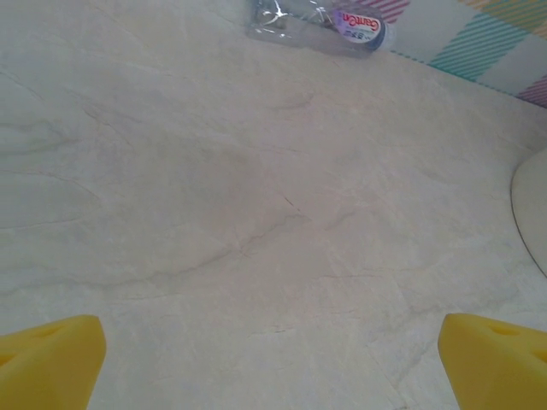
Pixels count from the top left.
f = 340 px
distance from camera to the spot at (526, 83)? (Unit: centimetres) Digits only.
51.3

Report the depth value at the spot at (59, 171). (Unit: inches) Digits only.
10.2

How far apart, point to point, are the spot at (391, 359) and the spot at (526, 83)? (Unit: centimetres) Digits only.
48.9

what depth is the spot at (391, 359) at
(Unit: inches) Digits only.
11.4

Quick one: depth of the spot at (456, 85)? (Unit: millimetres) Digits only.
478

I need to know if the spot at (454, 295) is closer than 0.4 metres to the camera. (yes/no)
yes

